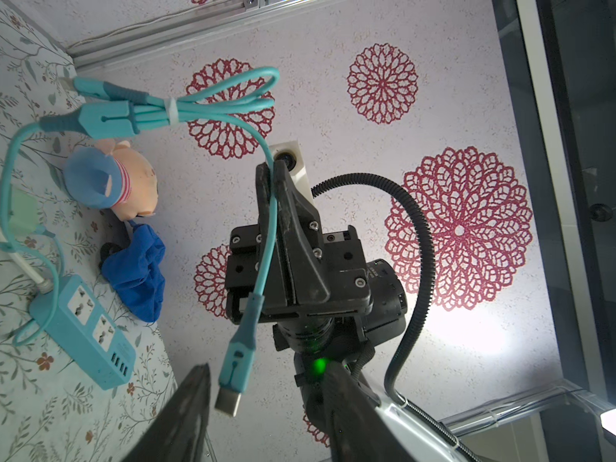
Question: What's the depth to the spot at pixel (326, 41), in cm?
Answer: around 61.3 centimeters

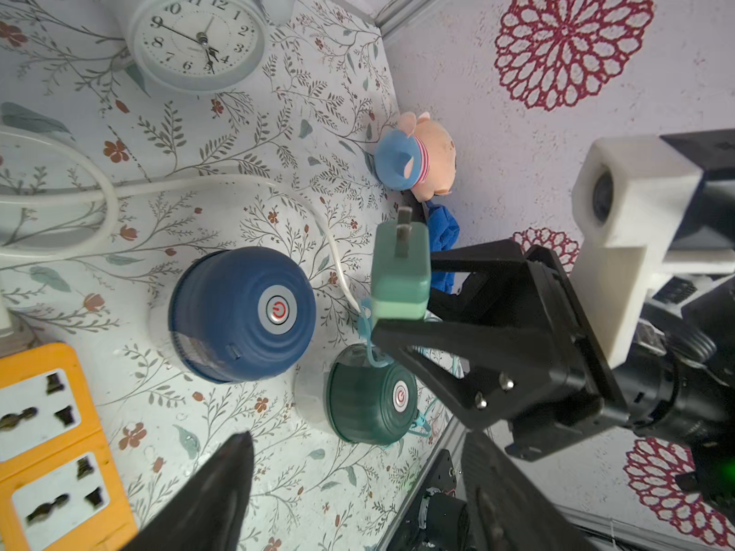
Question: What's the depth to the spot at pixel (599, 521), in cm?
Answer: around 61.4 centimeters

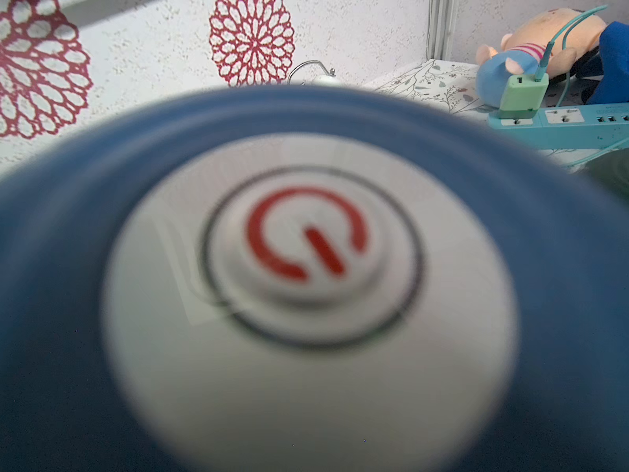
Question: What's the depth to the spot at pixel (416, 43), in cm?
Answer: around 64.6 centimeters

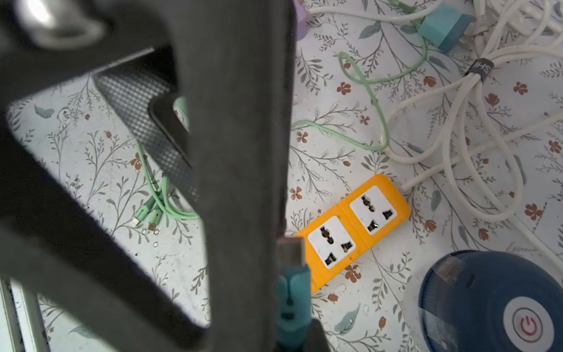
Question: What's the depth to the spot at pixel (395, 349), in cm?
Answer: around 28.8 centimeters

